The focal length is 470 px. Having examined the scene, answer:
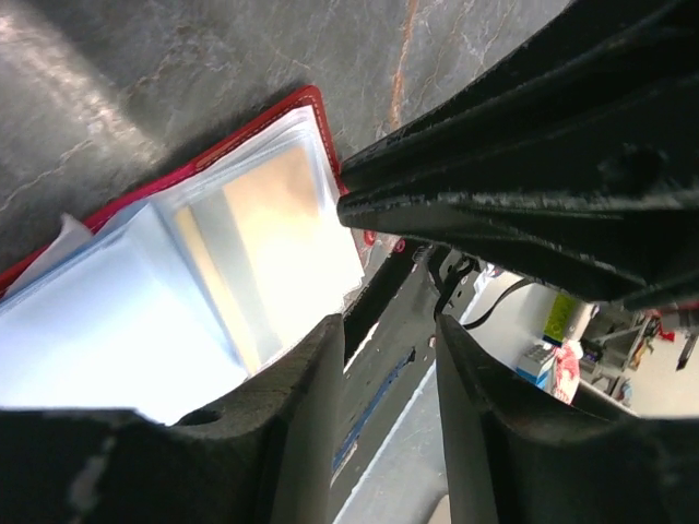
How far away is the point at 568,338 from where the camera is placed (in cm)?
65.2

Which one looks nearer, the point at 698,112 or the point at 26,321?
the point at 698,112

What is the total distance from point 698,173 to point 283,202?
0.472ft

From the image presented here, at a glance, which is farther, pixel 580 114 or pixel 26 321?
pixel 26 321

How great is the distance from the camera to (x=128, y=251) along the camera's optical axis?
14.8 centimetres

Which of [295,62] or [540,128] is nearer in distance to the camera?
[540,128]

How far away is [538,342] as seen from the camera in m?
0.682

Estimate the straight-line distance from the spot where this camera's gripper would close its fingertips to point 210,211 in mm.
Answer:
71

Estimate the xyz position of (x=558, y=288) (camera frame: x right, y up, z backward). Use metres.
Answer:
(0.057, -0.007, -0.123)

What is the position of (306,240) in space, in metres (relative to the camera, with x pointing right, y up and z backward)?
(-0.018, 0.009, -0.204)

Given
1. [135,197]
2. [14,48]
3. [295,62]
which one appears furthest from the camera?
[295,62]

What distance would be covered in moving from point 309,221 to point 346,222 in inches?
2.72

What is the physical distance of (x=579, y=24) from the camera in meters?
0.083

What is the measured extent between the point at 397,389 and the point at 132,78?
0.907 feet

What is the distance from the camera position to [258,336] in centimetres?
20.7

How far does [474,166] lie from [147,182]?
0.105 meters

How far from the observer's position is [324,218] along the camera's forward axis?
20.7 cm

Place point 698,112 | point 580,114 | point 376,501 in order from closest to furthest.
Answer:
point 698,112 → point 580,114 → point 376,501

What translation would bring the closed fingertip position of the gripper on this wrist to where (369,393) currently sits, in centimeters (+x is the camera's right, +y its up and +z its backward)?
(0.2, -7.1, -17.6)

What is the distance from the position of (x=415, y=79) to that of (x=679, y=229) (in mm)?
166

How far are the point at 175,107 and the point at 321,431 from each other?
10.8 centimetres

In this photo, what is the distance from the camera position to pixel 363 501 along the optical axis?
1.286 ft

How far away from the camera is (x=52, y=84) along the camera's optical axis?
0.125 meters

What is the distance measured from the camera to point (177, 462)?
0.043m

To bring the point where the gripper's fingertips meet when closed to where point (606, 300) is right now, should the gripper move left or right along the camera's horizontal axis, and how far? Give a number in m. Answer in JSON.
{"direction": "right", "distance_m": 0.055}

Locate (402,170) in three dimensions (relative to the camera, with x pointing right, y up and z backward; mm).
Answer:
(13, 23, -118)

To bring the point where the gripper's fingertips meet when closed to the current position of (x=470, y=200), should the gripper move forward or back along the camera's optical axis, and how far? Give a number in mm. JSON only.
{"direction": "back", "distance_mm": 50}
